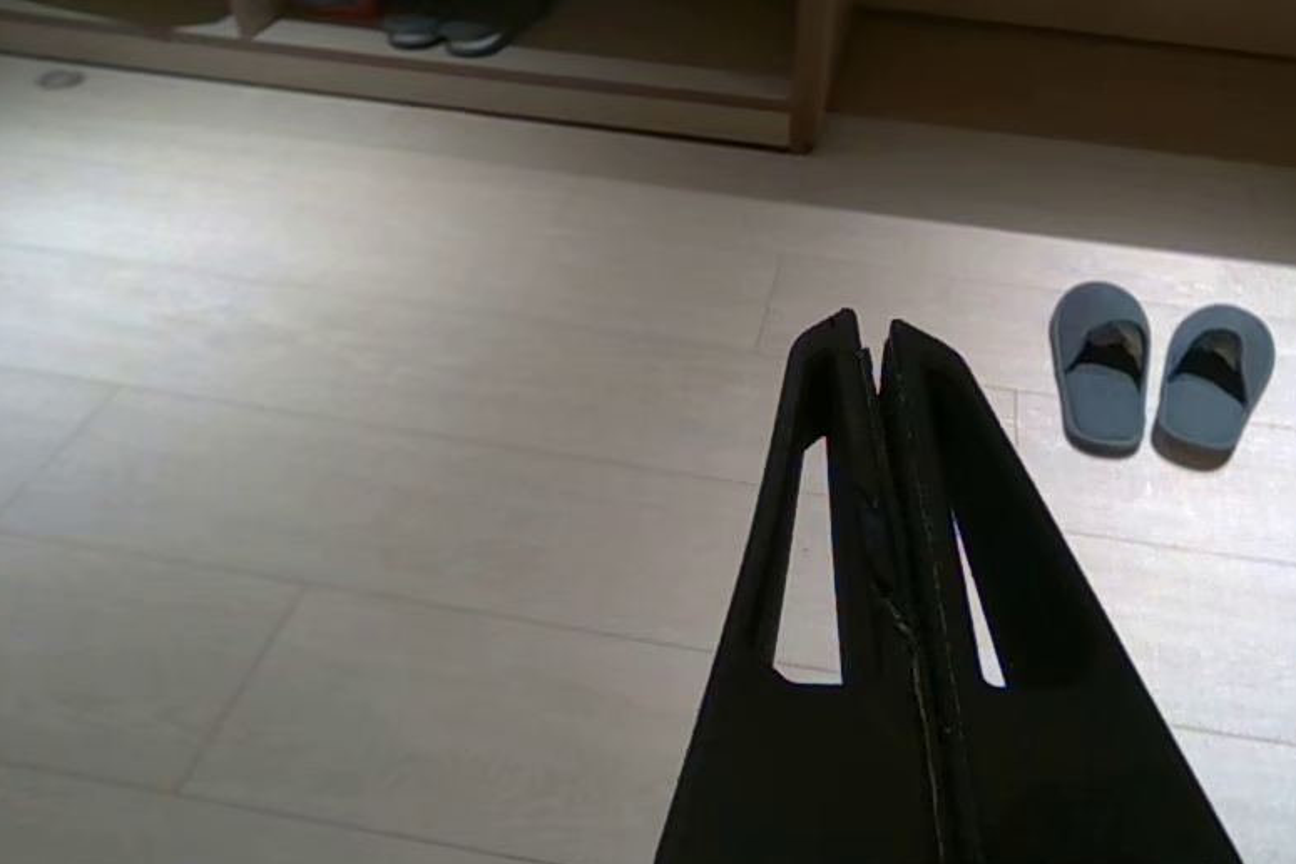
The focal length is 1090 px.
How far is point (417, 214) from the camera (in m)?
1.348
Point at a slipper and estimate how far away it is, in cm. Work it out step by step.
Position in the image: (1101, 331)
Edges: (1056, 369), (1146, 369)
Span in pixels = 1146 - 1056 = 90 px
Real span ≈ 9.6 cm
Distance from the camera = focal length * real span / span in pixels = 1090 * 9.6 / 90 = 116.3 cm
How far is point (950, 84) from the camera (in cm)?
170.0
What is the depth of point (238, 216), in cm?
132.3
